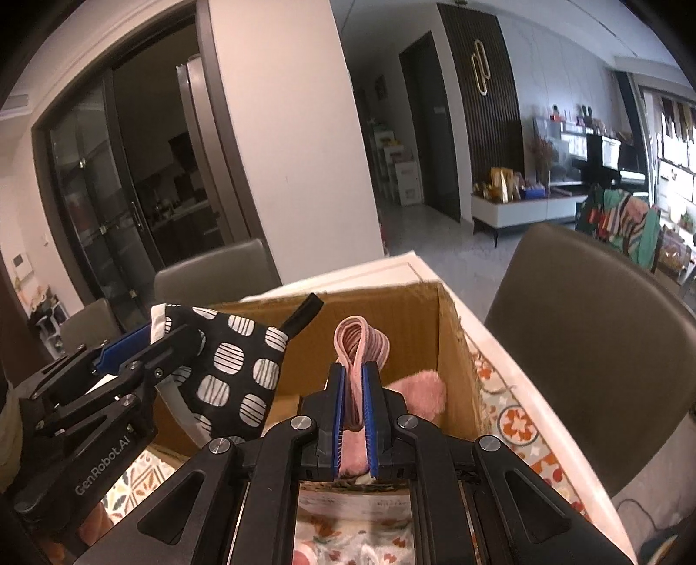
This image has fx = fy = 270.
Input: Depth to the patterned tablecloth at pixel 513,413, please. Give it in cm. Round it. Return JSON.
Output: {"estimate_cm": 23}
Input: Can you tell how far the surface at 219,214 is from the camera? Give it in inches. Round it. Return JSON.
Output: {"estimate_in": 55}
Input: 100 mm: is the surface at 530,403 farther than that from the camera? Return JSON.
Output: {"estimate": true}
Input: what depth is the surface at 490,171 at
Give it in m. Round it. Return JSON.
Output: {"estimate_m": 2.00}
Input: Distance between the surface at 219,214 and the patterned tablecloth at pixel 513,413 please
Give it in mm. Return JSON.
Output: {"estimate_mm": 1643}
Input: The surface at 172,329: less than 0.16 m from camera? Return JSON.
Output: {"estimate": true}
